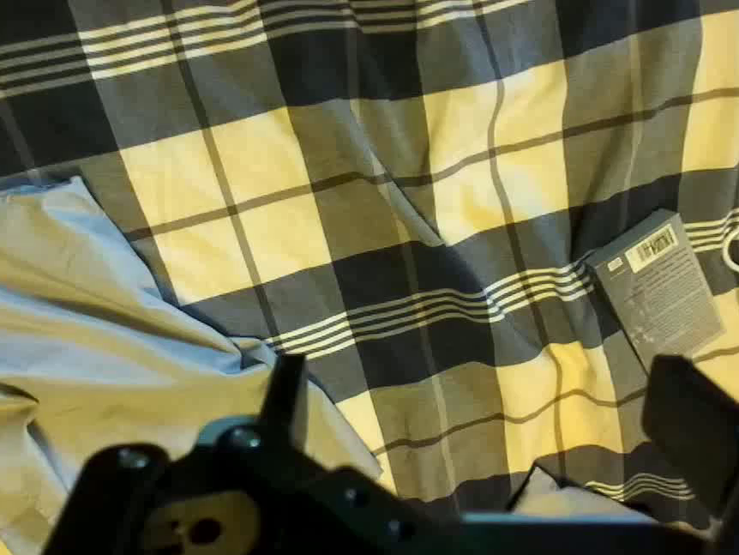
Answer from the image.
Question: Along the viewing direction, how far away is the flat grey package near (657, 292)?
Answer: Close to 70.6 cm.

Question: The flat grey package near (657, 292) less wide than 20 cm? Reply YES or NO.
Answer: YES

